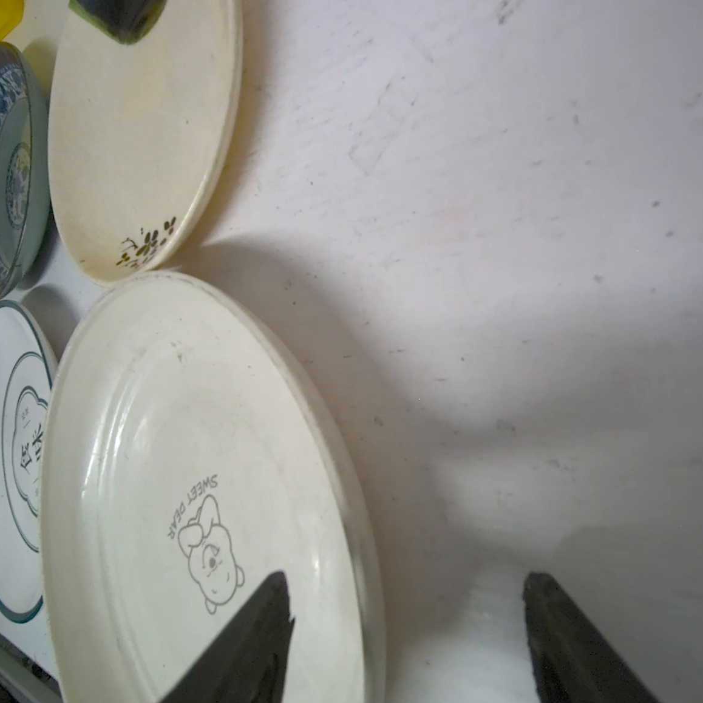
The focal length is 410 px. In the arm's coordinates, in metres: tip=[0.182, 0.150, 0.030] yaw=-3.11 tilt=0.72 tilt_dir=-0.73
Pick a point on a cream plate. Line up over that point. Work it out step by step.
Cream plate: at (199, 492)
Where the gripper would land: (444, 553)
Error right in the picture ~ -0.112 m
Error up in the picture ~ 0.000 m
Picture right, in the arm's axes = (cos(yaw), sin(yaw)) = (cos(-3.11), sin(-3.11)) = (-1.000, -0.032)
Picture up, in the arm's axes = (-sin(yaw), cos(yaw)) = (0.032, -1.000)
Move = error right * picture right + error up * picture up = -0.112 * (-1.000, -0.032) + 0.000 * (0.032, -1.000) = (0.112, 0.004) m
New position = tip + move = (0.182, 0.150) + (0.112, 0.004) = (0.294, 0.154) m
Length of the move = sqrt(0.112**2 + 0.004**2) = 0.112 m
Lined up to begin with (within 0.02 m)? 0.112 >= 0.02, so no
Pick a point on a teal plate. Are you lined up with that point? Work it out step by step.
Teal plate: at (5, 203)
Where the gripper would land: (444, 553)
Error right in the picture ~ -0.346 m
Error up in the picture ~ 0.158 m
Picture right, in the arm's axes = (cos(yaw), sin(yaw)) = (cos(-3.11), sin(-3.11)) = (-1.000, -0.032)
Picture up, in the arm's axes = (-sin(yaw), cos(yaw)) = (0.032, -1.000)
Move = error right * picture right + error up * picture up = -0.346 * (-1.000, -0.032) + 0.158 * (0.032, -1.000) = (0.351, -0.147) m
New position = tip + move = (0.182, 0.150) + (0.351, -0.147) = (0.533, 0.003) m
Length of the move = sqrt(0.351**2 + (-0.147)**2) = 0.381 m
Lined up (within 0.02 m)? 0.381 >= 0.02, so no
